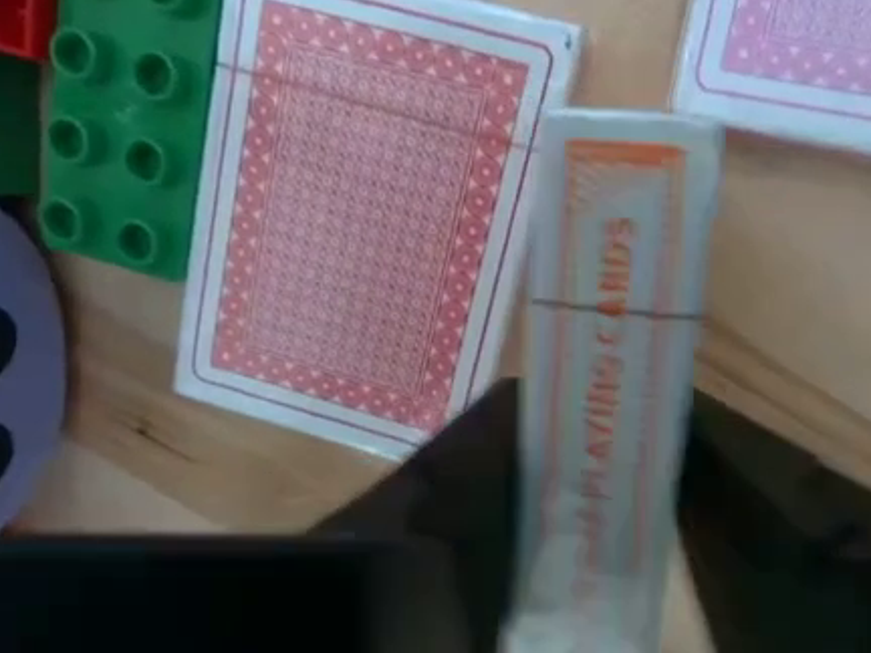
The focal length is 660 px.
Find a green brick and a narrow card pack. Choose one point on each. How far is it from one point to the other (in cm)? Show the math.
Green brick: pixel (117, 109), depth ~ 12.5 cm
Narrow card pack: pixel (605, 331), depth ~ 7.5 cm
Difference across the image ~ 9.7 cm
Depth difference = 12.5 - 7.5 = 5.0 cm
Straight-line distance = sqrt(difference across the image**2 + depth difference**2) = sqrt(9.7**2 + 5.0**2) = 10.9 cm
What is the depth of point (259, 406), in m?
0.137
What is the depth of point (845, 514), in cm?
6.2
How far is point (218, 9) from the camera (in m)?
0.120
